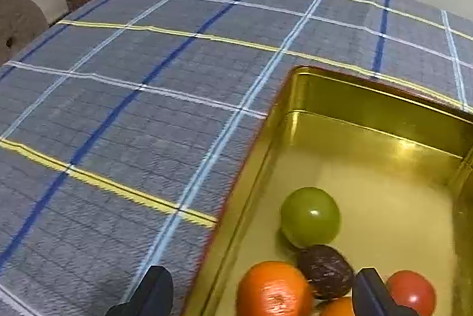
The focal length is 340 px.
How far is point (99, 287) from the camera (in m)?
0.19
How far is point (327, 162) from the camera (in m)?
0.25
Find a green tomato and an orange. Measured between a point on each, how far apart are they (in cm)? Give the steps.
Green tomato: pixel (310, 214), depth: about 18.9 cm
Orange: pixel (273, 292), depth: about 15.9 cm
Gap across the image: about 4.1 cm
Depth gap = 18.9 - 15.9 = 3.0 cm
Distance = sqrt(gap across the image^2 + depth gap^2) = sqrt(4.1^2 + 3.0^2) = 5.1 cm
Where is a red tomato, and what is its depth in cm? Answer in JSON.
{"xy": [410, 289], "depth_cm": 16.6}
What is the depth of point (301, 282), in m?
0.17
